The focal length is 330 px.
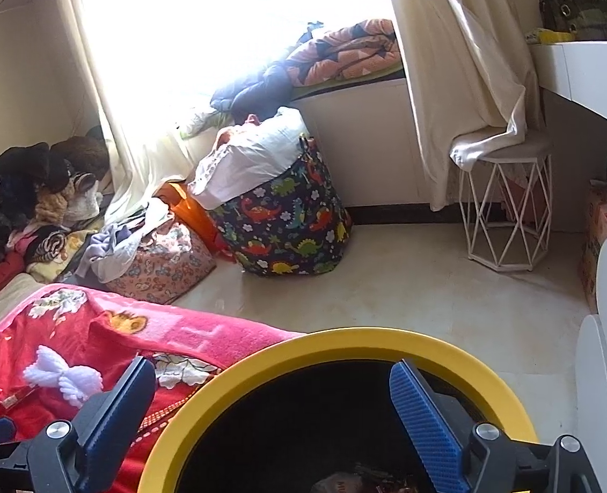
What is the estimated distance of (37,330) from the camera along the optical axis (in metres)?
0.480

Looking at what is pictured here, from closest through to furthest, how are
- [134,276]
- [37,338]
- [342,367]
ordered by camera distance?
1. [342,367]
2. [37,338]
3. [134,276]

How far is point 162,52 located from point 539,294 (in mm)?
2303

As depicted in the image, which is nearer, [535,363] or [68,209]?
[535,363]

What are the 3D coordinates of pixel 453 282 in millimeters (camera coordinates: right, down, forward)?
(523, 115, 1059)

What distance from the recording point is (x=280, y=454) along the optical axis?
289 mm

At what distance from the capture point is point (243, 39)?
5.004 feet

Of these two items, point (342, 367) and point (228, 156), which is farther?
point (228, 156)

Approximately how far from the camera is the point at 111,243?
1.335 m

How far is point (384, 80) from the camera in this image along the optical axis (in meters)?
1.160

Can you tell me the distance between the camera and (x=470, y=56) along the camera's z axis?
2.722 ft

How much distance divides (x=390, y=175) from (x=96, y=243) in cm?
139.5

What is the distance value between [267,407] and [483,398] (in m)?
0.184

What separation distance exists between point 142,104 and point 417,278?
1656 millimetres

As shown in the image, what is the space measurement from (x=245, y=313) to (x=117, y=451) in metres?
1.223

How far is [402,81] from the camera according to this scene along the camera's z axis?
1.127m

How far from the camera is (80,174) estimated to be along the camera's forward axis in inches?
60.40

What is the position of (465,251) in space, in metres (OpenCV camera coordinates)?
(0.628, 0.010, 1.170)

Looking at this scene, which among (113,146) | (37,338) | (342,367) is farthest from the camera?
(113,146)

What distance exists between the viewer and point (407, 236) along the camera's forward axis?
4.541 ft

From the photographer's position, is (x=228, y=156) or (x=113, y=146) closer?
(x=228, y=156)

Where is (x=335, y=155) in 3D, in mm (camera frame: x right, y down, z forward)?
(144, -403, 1425)

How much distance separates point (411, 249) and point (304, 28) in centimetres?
111.3
